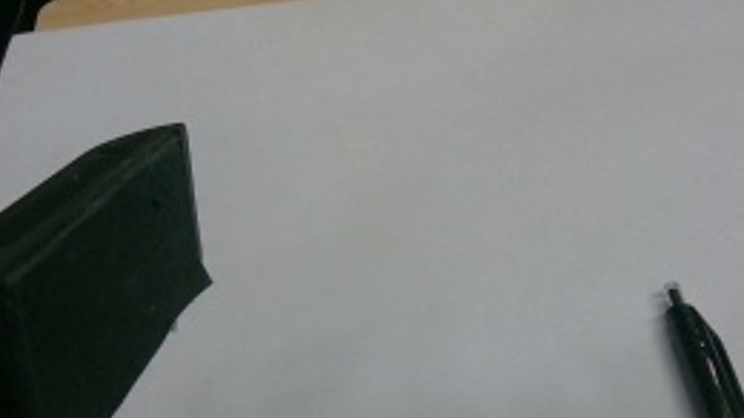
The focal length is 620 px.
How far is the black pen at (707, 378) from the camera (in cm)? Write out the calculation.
Real size ≈ 1.4 cm
Edge pixels: (689, 386), (732, 369)
Size in the image = √((732 − 689)² + (386 − 369)²) = 46 px
Distance from the camera = focal length × real size ÷ size in the image = 620 × 1.4 ÷ 46 = 18.9 cm
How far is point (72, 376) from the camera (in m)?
0.063
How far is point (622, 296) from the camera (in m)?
0.223
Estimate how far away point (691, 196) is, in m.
0.267
